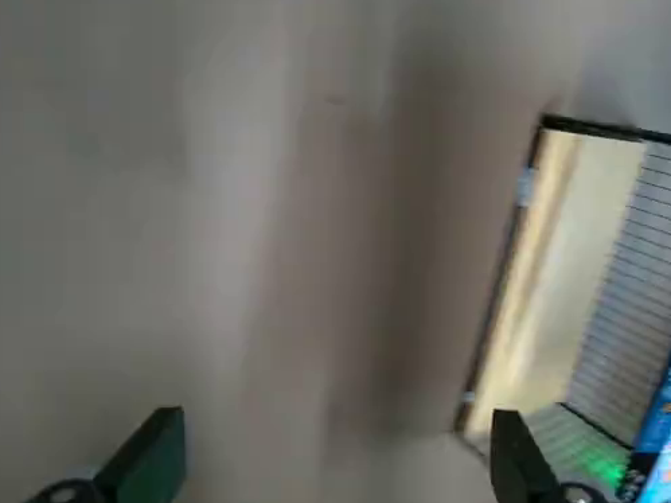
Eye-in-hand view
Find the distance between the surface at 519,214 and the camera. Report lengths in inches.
16.4 in
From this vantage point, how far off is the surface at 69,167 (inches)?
9.4 in
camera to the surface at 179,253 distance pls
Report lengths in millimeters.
281 mm
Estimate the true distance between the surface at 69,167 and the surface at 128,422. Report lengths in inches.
5.8 in
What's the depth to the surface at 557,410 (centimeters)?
54.7 cm
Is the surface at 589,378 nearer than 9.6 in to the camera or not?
no
